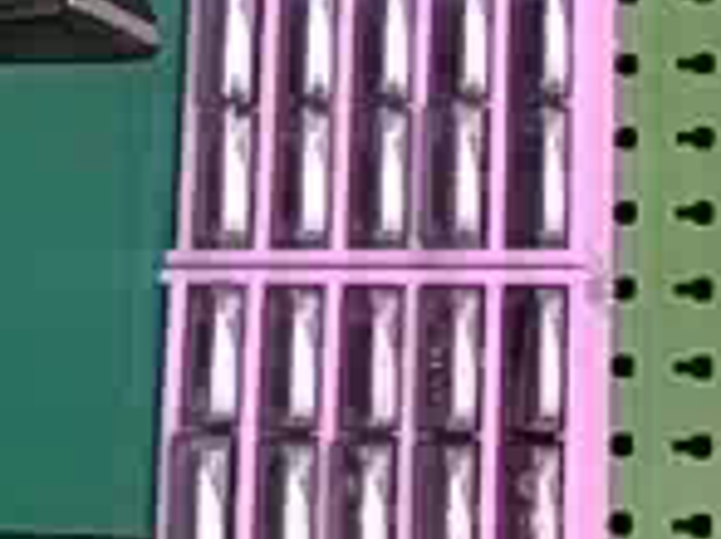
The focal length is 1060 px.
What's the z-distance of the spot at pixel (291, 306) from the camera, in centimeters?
57.3 cm from the camera.
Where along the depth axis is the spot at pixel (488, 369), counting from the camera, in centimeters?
Depth: 52.4 cm.
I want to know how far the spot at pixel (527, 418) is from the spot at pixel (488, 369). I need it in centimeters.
Around 3.1 cm.
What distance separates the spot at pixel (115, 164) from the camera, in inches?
Around 22.0 in.
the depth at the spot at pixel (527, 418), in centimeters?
Estimated at 52.0 cm.
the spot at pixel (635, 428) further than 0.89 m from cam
no
